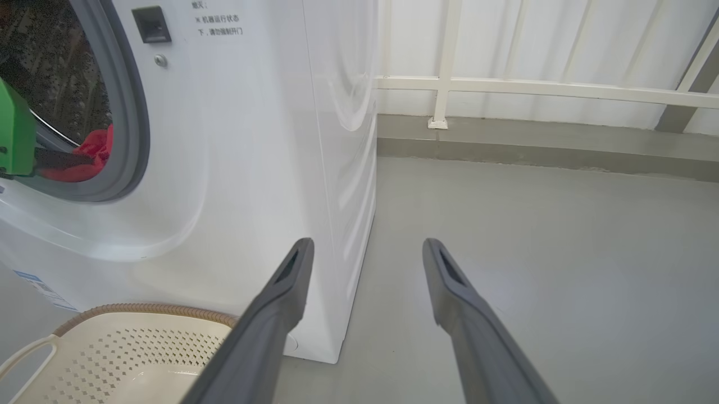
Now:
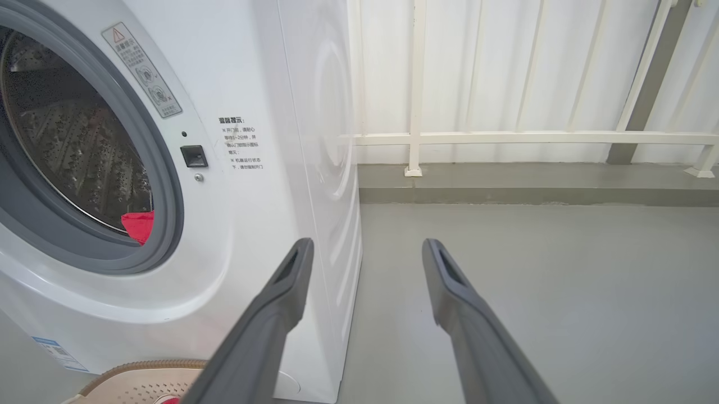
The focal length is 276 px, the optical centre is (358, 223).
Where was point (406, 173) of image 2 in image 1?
[430, 124]
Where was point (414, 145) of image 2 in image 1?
[442, 91]
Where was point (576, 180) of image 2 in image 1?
[621, 145]
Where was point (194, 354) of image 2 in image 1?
[178, 299]
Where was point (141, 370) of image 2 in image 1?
[122, 313]
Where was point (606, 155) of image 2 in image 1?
[657, 121]
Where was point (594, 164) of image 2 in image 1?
[641, 130]
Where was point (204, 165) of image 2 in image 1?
[166, 39]
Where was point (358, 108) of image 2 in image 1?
[381, 44]
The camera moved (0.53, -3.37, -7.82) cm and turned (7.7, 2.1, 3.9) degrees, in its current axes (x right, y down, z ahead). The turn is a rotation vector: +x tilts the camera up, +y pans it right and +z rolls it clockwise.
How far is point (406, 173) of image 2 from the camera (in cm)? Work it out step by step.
In image 1: (430, 124)
Lens distortion: small
Corrected for the turn = (430, 124) rotated by (-7.7, -2.1, -3.9) degrees = (411, 161)
Shift in y = 161 − 173 = -12 px
Pixels from centre = 161 − 223 = -62 px
Depth = (focal length × move down − pixels from centre × move ahead) ÷ shift = (276 × (-3.37) − (-62) × (-7.82)) ÷ (-12) = (-930.12 − 484.84) ÷ (-12) = -1414.96 ÷ (-12) = 117.9 cm
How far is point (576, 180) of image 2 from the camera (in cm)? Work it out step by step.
In image 1: (621, 145)
Lens distortion: too large to triangulate
Depth by eye ≈ 107.4 cm
